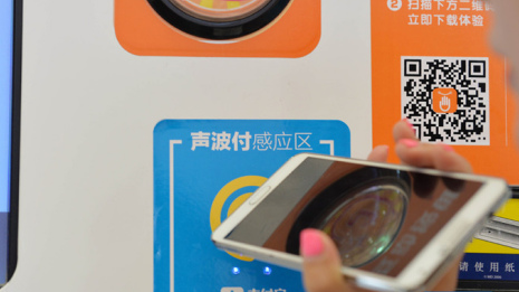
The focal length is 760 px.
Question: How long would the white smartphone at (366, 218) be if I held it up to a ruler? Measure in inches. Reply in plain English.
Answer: Measured along its longest side, the white smartphone at (366, 218) is about 6 inches.

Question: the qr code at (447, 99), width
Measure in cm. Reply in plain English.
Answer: The span of the qr code at (447, 99) from edge to edge is 7 centimetres.

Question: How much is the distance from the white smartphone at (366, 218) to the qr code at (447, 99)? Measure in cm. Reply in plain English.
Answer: Measured in 3D, the distance from the white smartphone at (366, 218) to the qr code at (447, 99) is 11 centimetres.

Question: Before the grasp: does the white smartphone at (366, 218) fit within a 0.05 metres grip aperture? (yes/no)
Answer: No.

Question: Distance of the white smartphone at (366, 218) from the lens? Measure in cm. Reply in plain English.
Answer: Along the camera's viewing axis, the white smartphone at (366, 218) is 46 centimetres out.

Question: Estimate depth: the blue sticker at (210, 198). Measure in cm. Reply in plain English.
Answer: From the viewpoint of this photo, the blue sticker at (210, 198) is 51 centimetres away.

